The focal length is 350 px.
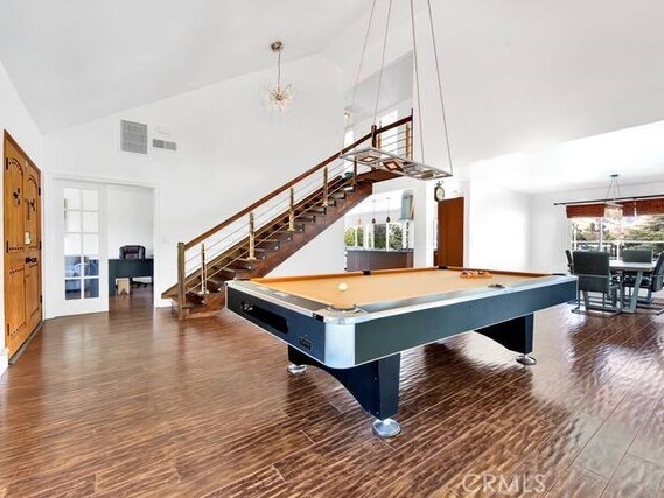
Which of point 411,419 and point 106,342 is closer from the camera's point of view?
point 411,419

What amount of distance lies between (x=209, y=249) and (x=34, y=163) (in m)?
2.49

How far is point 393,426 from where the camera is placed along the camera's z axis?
6.32 ft

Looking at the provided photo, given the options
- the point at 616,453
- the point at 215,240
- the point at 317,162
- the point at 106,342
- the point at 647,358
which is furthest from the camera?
the point at 317,162

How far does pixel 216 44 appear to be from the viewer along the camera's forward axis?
4588mm

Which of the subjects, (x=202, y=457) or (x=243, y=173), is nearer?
(x=202, y=457)

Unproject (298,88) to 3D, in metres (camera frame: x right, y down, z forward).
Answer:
(-0.69, -3.34, 7.21)

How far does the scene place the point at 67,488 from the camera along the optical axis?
1521mm

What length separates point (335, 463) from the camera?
168 centimetres

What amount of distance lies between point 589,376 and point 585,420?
34.3 inches

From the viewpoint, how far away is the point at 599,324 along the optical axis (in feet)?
14.6

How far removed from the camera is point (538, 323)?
4.48 meters

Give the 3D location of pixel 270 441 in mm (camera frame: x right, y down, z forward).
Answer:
(-327, 1026, 1861)

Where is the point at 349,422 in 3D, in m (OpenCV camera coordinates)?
(0.11, 1.02, 2.04)

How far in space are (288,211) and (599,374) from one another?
5117 millimetres

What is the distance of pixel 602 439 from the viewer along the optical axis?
184 cm

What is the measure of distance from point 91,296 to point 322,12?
5.55 metres

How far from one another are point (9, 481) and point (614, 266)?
700 cm

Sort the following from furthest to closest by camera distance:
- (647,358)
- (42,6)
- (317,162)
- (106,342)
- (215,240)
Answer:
(317,162) → (215,240) → (106,342) → (647,358) → (42,6)

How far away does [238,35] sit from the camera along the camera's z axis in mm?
4653

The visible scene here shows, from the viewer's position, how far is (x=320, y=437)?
189cm

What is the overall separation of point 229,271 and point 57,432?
362 cm

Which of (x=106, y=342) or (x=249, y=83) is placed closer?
(x=106, y=342)
